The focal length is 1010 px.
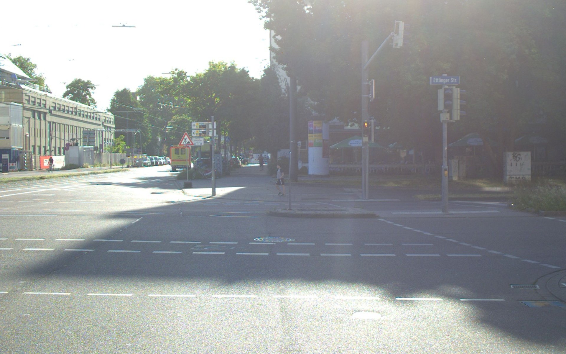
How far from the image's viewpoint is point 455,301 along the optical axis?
37.4 ft

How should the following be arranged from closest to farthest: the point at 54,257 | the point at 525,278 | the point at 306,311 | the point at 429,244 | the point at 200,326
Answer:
the point at 200,326, the point at 306,311, the point at 525,278, the point at 54,257, the point at 429,244

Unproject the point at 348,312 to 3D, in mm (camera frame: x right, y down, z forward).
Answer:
(703, 1433, 10507)

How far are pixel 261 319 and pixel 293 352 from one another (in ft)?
5.66

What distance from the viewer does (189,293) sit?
11.8 metres

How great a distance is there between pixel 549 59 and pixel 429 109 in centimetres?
561

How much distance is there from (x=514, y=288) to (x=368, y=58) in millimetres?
33345

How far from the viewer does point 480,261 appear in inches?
619

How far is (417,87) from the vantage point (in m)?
44.2

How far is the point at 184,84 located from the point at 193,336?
2788 inches

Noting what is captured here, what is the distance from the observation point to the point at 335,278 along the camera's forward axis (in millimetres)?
13384

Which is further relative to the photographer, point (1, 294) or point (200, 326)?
point (1, 294)

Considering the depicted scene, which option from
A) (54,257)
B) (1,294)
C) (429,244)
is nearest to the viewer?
(1,294)

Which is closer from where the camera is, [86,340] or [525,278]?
[86,340]

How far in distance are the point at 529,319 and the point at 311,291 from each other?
2791 mm

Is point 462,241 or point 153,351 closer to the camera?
point 153,351

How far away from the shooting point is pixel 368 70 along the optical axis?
4537cm

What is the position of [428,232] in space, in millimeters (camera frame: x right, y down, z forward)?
(3021, 1195, 20726)

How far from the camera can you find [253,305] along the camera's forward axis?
10.8 metres

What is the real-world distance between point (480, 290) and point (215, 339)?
15.6 ft

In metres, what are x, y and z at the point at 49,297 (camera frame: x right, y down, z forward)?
(-2.57, 1.36, 11.22)

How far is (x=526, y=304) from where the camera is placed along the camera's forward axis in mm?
11377

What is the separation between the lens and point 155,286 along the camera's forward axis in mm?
12302
